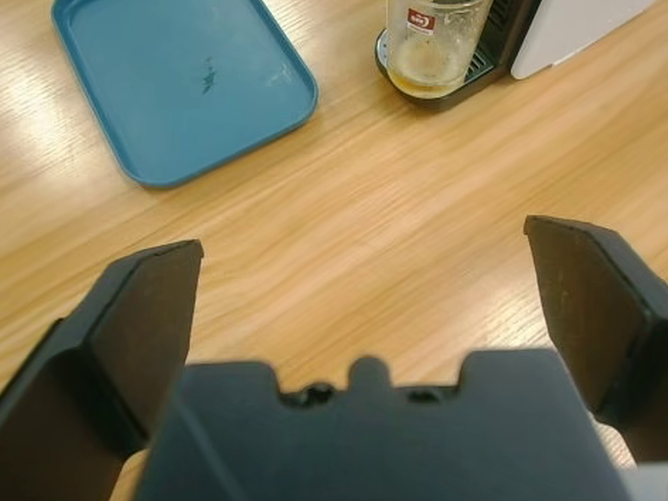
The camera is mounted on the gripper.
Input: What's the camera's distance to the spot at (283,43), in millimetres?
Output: ~381 millimetres
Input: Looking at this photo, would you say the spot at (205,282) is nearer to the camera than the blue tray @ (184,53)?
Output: yes
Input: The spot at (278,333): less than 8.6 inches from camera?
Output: no
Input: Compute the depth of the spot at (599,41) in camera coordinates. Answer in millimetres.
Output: ~378 millimetres
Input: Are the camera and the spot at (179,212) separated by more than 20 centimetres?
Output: yes
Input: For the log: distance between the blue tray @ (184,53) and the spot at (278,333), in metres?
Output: ~0.266 metres
